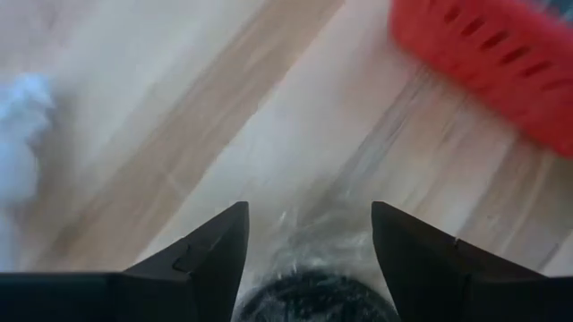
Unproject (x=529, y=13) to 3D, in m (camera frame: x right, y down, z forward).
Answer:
(0.061, -0.038, 0.072)

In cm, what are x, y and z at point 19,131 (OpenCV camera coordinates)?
(-11.5, -1.4, 12.2)

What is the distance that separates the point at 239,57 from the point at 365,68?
0.186ft

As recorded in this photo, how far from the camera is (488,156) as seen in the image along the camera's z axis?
0.123 metres

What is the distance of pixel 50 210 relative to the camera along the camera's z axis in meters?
0.124

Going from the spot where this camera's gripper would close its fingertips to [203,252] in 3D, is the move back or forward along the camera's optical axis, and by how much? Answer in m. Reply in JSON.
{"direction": "back", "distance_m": 0.044}

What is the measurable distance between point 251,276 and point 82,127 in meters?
0.099

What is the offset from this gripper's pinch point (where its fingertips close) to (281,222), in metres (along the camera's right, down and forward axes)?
(-0.013, 0.005, 0.012)

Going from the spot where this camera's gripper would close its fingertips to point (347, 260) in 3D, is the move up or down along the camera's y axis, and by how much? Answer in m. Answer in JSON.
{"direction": "down", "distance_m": 0.021}

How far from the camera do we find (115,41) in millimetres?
132

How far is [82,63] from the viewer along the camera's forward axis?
131 mm

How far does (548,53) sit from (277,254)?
0.109m

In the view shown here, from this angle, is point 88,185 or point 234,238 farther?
point 88,185

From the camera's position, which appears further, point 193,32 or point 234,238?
point 193,32

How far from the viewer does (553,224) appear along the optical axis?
11.9 cm

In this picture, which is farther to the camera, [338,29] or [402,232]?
[338,29]

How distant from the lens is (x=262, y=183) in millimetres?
124

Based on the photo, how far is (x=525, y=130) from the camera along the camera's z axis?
0.394 feet

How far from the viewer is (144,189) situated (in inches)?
4.90

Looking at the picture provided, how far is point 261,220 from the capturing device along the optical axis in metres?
0.122

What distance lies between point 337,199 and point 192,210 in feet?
0.201

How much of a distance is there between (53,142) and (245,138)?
86 millimetres

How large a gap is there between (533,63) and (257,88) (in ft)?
0.316

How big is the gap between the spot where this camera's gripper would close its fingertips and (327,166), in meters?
0.024

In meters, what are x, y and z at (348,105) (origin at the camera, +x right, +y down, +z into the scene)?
(0.026, -0.025, 0.127)
